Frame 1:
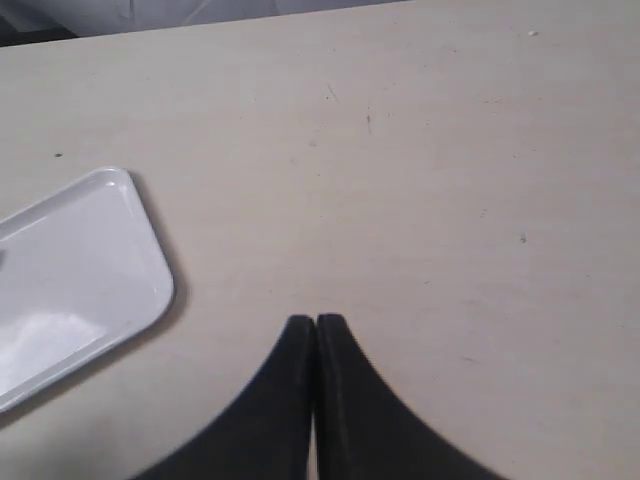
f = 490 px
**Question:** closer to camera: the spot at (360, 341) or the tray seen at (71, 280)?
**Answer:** the spot at (360, 341)

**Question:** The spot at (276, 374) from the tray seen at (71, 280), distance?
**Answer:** 42.2 centimeters

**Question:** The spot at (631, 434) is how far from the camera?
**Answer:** 30.0 centimeters

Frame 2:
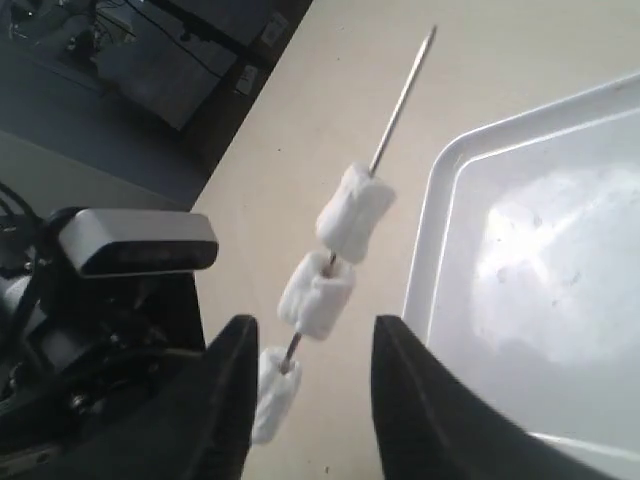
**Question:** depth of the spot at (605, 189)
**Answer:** 24.6 centimeters

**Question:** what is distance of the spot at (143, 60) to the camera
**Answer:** 176.8 centimeters

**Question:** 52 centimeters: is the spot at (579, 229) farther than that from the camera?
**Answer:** no

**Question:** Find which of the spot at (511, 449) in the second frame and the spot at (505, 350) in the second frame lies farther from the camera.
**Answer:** the spot at (505, 350) in the second frame

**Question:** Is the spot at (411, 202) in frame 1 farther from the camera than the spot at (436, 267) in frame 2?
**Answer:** yes

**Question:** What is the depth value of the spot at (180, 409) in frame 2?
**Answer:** 7.6 centimeters

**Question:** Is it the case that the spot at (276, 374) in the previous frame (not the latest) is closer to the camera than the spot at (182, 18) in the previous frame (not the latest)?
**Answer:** yes

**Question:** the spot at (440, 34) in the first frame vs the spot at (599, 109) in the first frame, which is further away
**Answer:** the spot at (440, 34) in the first frame

